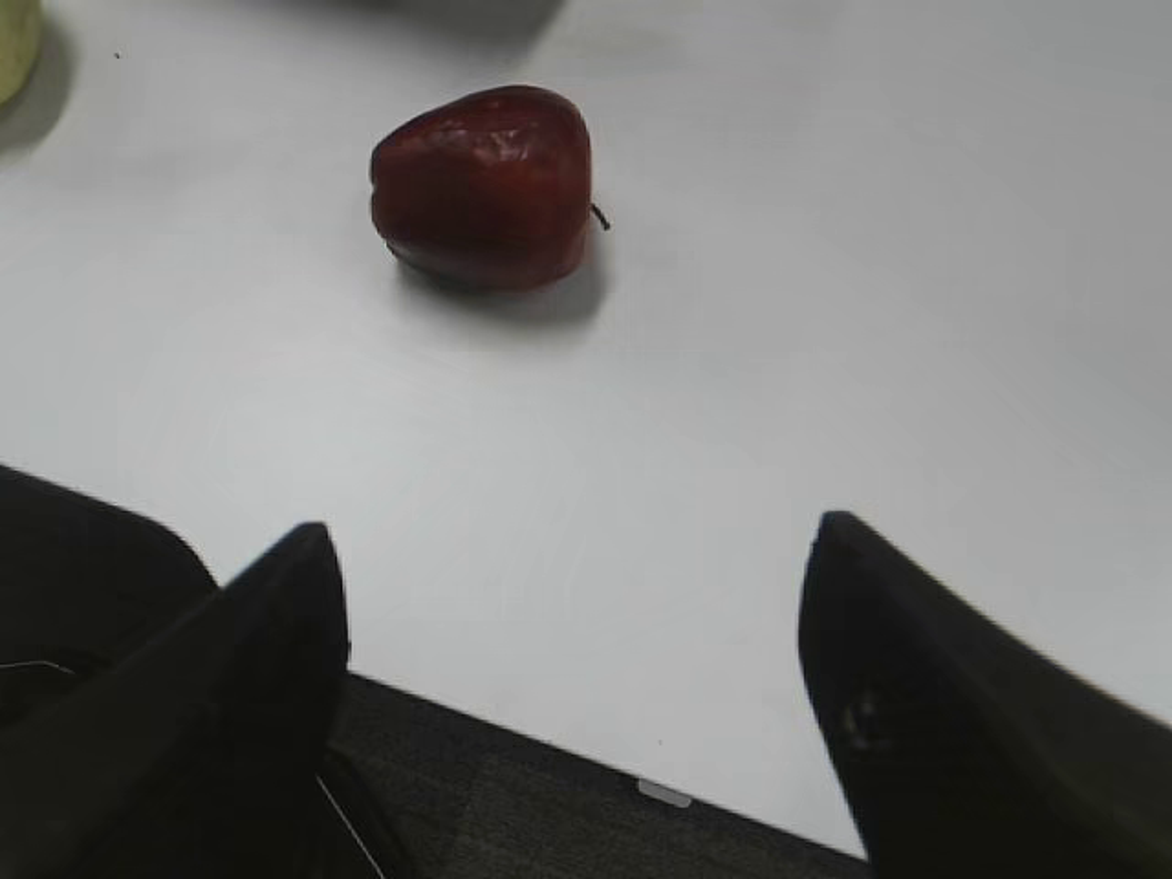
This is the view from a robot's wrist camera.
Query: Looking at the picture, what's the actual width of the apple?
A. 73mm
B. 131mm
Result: A
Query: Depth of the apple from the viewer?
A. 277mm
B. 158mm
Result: A
